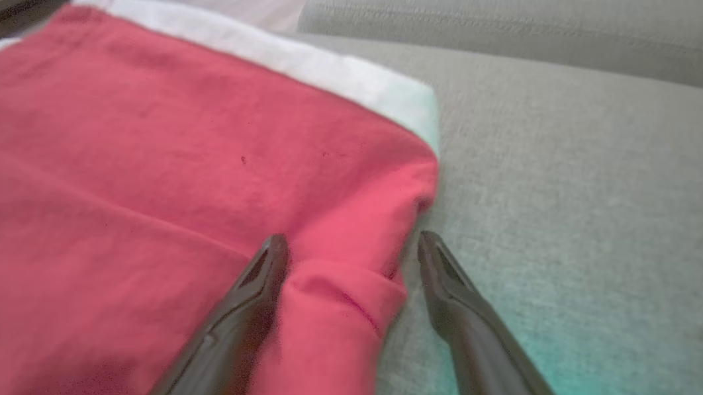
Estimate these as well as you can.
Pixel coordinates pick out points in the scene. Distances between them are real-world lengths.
Measured point to point, the spot at (502, 41) and the spot at (691, 345) are 34.4 cm apart.
The Euclidean distance from the spot at (521, 45) to the spot at (684, 28) measures 14.6 cm.
The estimated depth of the spot at (672, 156) from the camera is 13.5 cm.
Between the spot at (584, 323) and the spot at (643, 311), the distance is 1.8 cm.
The spot at (684, 28) has a depth from the camera of 30.3 cm.
The nearer to the camera, of the spot at (584, 323) and the spot at (521, 45), is the spot at (584, 323).
